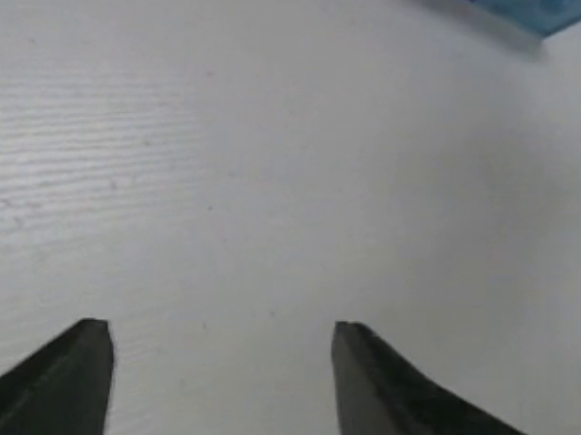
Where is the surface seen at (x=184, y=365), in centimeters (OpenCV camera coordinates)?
(-4.2, 5.9, 29.1)

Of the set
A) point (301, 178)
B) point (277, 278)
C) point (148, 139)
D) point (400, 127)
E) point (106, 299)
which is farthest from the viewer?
point (400, 127)

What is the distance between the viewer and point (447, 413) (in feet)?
0.31

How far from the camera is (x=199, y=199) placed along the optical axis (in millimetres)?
316

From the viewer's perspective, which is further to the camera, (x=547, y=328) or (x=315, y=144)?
(x=547, y=328)

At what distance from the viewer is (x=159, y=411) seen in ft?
0.92

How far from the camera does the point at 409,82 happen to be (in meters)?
0.42

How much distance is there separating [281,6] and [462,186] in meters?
0.14

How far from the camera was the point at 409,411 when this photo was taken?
0.308 feet

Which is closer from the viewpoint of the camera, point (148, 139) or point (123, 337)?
point (123, 337)

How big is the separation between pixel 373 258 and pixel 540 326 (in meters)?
0.13

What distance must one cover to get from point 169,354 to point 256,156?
0.336ft

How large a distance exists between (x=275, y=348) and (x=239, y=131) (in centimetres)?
9.9

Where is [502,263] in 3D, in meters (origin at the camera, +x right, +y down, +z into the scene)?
(0.121, 0.027, 0.429)

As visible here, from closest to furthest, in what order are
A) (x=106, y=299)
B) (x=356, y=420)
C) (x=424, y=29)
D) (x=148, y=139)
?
(x=356, y=420), (x=106, y=299), (x=148, y=139), (x=424, y=29)

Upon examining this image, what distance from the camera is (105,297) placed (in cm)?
27.8

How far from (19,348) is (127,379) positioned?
43 millimetres

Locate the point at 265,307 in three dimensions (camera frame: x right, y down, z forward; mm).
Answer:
(-11, 39, 323)

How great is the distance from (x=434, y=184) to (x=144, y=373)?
202 millimetres

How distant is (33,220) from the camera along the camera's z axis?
26.9 cm

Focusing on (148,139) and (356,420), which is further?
(148,139)

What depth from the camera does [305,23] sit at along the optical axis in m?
0.38

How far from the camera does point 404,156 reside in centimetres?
40.2
